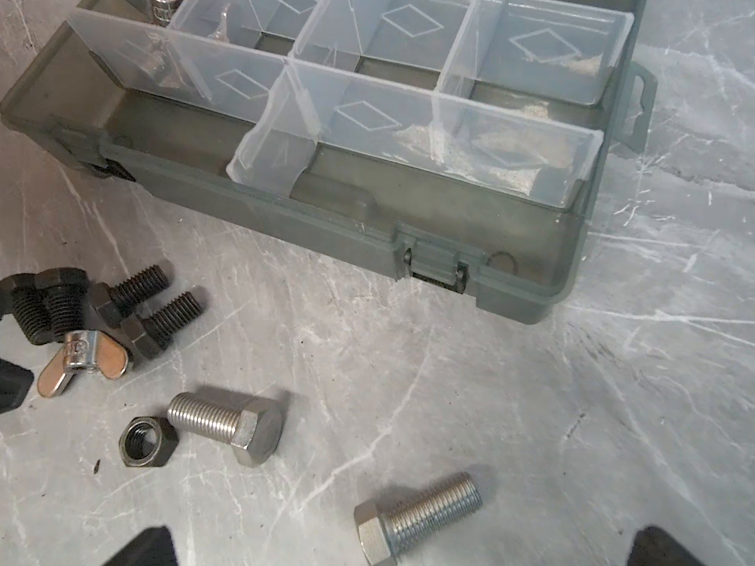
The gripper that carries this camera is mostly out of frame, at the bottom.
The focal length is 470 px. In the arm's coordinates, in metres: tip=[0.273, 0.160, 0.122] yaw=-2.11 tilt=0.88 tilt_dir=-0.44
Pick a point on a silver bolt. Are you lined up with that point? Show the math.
Silver bolt: at (389, 530)
Where the gripper would land if lowered straight down: (425, 526)
Offset right in the picture: about -0.014 m
Offset up in the picture: about -0.002 m
Picture right, in the arm's axes = (cos(yaw), sin(yaw)) = (cos(-2.11), sin(-2.11)) = (-0.513, -0.858)
Picture up, in the arm's axes = (-sin(yaw), cos(yaw)) = (0.858, -0.513)
Move = offset right * picture right + offset up * picture up = -0.014 * (-0.513, -0.858) + (-0.002) * (0.858, -0.513) = (0.005, 0.013) m
New position = tip + move = (0.273, 0.160) + (0.005, 0.013) = (0.278, 0.173) m
Length of the move = sqrt(0.005^2 + 0.013^2) = 0.014 m
Lined up (within 0.02 m)? 0.014 < 0.02, so yes
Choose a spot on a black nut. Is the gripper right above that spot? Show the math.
Black nut: at (148, 440)
Where the gripper would land if lowered straight down: (425, 526)
Offset right in the picture: about -0.131 m
Offset up in the picture: about 0.034 m
Picture right, in the arm's axes = (cos(yaw), sin(yaw)) = (cos(-2.11), sin(-2.11)) = (-0.513, -0.858)
Picture up, in the arm's axes = (-sin(yaw), cos(yaw)) = (0.858, -0.513)
Move = offset right * picture right + offset up * picture up = -0.131 * (-0.513, -0.858) + 0.034 * (0.858, -0.513) = (0.096, 0.095) m
New position = tip + move = (0.273, 0.160) + (0.096, 0.095) = (0.369, 0.255) m
Length of the move = sqrt(0.096^2 + 0.095^2) = 0.135 m
Lined up (within 0.02 m)? 0.135 >= 0.02, so no
